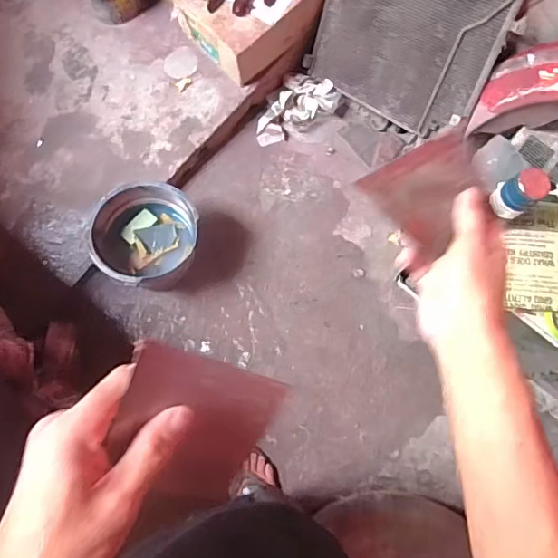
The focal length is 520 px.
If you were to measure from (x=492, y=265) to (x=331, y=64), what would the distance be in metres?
1.215

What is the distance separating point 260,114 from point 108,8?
55.4 centimetres

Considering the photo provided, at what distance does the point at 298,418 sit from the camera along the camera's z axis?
1.377m

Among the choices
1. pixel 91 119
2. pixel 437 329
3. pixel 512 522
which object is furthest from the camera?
pixel 91 119

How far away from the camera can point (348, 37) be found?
54.69 inches

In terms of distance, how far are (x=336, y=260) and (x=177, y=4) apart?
2.811 ft

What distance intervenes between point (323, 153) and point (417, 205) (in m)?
1.150

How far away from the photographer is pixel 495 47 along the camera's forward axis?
3.751 feet

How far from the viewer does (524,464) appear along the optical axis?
395 mm

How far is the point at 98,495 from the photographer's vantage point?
327mm

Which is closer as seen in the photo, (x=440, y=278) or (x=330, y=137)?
(x=440, y=278)

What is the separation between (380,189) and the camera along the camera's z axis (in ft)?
1.539

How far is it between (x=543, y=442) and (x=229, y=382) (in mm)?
233

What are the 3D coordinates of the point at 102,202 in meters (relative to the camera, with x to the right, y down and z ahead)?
(-0.447, -0.203, 1.292)

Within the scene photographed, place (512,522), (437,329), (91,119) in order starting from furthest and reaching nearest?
(91,119) > (437,329) > (512,522)

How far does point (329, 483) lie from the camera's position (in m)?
1.347

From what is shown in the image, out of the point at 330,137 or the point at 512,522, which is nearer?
the point at 512,522

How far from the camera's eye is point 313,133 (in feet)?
5.185

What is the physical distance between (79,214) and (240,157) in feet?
1.644

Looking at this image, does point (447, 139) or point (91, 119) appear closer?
point (447, 139)

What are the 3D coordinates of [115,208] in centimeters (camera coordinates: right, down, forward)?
(-41.9, -18.9, 130.8)

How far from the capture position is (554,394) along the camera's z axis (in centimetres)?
128.9

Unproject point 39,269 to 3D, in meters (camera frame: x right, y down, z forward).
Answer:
(-0.663, -0.038, 1.439)
